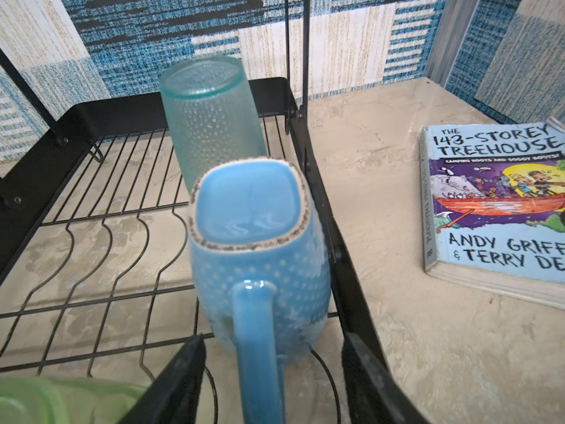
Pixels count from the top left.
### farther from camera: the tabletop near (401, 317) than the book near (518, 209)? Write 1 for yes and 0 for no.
0

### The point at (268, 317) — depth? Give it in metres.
0.094 metres, roughly.

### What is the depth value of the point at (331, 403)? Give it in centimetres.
I'd estimate 15.6 centimetres.

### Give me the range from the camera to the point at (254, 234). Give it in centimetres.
9.4 centimetres, roughly.

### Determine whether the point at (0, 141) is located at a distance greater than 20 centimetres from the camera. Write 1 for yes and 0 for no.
1

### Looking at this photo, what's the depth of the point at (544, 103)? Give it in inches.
The camera is 13.6 inches from the point at (544, 103).

